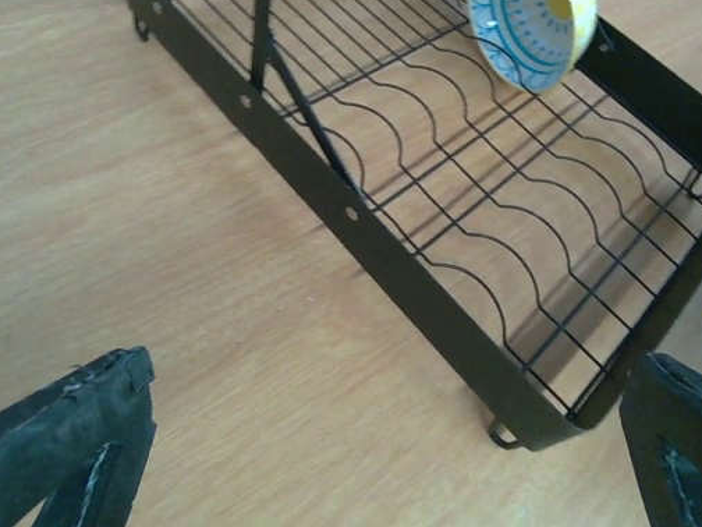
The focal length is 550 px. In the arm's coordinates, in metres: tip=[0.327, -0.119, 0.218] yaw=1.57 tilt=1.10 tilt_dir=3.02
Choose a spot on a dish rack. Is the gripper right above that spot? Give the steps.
Dish rack: at (545, 232)
Where the gripper would land: (288, 509)
Offset right in the image ~ 0.162 m
Offset up in the image ~ 0.177 m
Image right, in the arm's axes = (cos(yaw), sin(yaw)) = (cos(1.57), sin(1.57)) = (0.001, 1.000)
Image up, in the arm's axes = (-sin(yaw), cos(yaw)) = (-1.000, 0.001)
Move = offset right * image right + offset up * image up = 0.162 * (0.001, 1.000) + 0.177 * (-1.000, 0.001) = (-0.177, 0.162) m
New position = tip + move = (0.327, -0.119) + (-0.177, 0.162) = (0.150, 0.043) m
Length of the move = sqrt((-0.177)**2 + 0.162**2) = 0.240 m
Lined up (within 0.02 m)? 0.240 >= 0.02, so no
